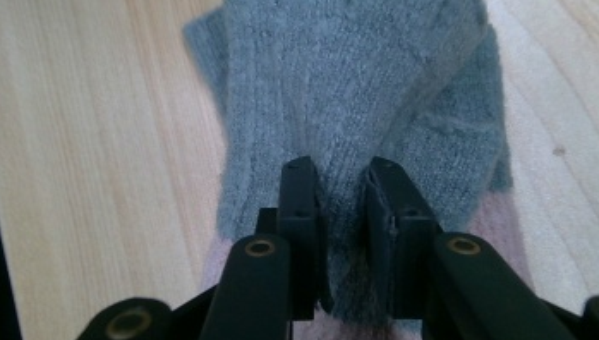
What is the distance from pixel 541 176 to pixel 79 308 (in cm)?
19.5

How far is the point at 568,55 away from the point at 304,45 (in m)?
0.113

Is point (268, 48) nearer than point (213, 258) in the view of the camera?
Yes

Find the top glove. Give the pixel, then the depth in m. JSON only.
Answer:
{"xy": [347, 50], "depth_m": 0.087}

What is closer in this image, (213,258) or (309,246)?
(309,246)

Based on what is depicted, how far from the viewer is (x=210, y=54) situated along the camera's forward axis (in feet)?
0.497

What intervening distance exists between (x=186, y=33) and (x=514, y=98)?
134 millimetres

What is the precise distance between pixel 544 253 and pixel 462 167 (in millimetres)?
62

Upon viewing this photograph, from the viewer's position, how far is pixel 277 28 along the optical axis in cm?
9.1

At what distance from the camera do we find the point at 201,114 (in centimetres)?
15.7

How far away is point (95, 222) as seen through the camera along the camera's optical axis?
0.162 m

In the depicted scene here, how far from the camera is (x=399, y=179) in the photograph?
85 millimetres

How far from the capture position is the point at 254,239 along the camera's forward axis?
0.234 feet

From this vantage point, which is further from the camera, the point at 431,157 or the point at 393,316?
the point at 431,157

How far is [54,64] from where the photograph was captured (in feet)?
0.548

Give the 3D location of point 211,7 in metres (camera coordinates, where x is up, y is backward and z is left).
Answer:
(0.069, -0.157, 0.037)

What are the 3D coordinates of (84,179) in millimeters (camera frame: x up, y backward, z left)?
(-4, -163, 93)

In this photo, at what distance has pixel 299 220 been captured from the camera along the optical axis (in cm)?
7.3
